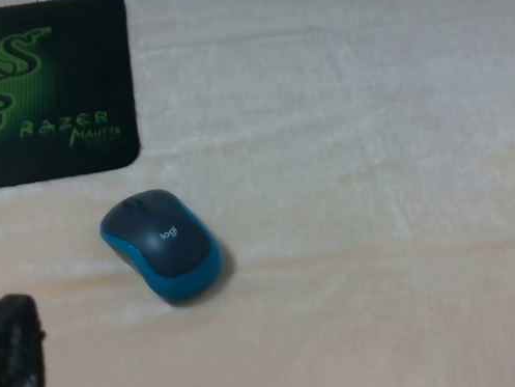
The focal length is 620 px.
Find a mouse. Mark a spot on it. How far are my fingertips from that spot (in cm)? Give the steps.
Where the fingertips would meet: pixel (280, 339), depth ~ 12.0 cm
Mouse: pixel (151, 228), depth ~ 40.2 cm
Ahead = object depth - fingertip depth = 40.2 - 12.0 = 28.2 cm
Right of the fingertips ~ -7.2 cm
Down from the fingertips ~ 0.2 cm
Straight-line distance = sqrt(ahead**2 + right**2 + down**2) = sqrt(28.2**2 + (-7.2)**2 + 0.2**2) = 29.1 cm
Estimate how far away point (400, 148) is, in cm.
49.3
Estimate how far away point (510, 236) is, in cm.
43.2
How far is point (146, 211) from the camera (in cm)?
41.7
